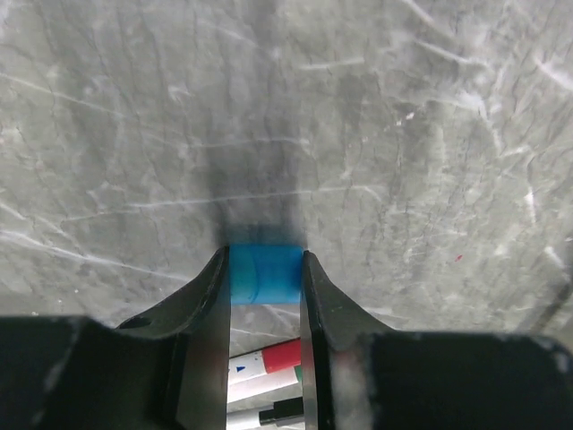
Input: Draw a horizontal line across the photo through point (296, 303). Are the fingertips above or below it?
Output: In the photo, the fingertips are above point (296, 303).
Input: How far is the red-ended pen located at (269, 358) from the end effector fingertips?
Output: About 0.07 m.
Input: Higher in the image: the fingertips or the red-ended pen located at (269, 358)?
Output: In the image, the fingertips appear higher than the red-ended pen located at (269, 358).
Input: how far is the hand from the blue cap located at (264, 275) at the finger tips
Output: The blue cap located at (264, 275) is 0.01 m away.
